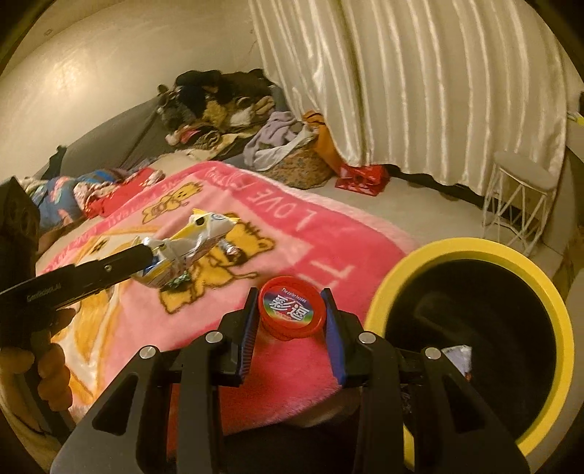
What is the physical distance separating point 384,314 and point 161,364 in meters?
0.18

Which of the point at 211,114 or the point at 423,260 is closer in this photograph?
the point at 423,260

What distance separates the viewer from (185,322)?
237 millimetres

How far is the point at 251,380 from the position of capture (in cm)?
17.9

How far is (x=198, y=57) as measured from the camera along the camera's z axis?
5.450ft

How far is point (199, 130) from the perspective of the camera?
1486 millimetres

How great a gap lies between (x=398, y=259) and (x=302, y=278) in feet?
0.42

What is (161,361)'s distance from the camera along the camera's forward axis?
0.06 m

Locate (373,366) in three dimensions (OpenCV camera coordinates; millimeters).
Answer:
(27, 41, 61)

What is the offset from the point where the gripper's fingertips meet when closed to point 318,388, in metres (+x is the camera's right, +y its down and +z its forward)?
(0.024, 0.102, 0.046)

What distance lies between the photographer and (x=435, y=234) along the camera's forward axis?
963 millimetres

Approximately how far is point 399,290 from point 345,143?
4.353 ft

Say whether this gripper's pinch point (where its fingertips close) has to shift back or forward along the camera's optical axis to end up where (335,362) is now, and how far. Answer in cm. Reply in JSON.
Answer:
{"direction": "back", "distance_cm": 5.5}

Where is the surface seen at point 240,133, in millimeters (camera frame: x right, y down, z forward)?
(-402, -846, 1620)

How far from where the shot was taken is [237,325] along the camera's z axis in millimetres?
87

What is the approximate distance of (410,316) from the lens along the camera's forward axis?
0.653ft

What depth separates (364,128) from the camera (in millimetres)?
1252

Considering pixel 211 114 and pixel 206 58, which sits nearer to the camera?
pixel 211 114

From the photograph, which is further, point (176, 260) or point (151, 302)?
point (151, 302)

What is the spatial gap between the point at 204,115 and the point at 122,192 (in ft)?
2.97

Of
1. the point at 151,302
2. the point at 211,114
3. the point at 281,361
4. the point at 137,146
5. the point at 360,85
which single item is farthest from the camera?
the point at 137,146

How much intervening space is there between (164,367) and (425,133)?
1.40 m

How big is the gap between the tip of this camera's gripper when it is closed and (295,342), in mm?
105

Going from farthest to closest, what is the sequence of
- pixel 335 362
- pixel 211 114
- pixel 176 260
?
pixel 211 114 > pixel 176 260 > pixel 335 362

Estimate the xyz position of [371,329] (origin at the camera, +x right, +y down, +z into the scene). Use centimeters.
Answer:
(6.8, 7.6, 17.0)

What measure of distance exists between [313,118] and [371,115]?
16.72 inches

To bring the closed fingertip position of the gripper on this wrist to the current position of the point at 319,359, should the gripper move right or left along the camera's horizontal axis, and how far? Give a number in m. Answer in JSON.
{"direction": "right", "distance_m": 0.026}
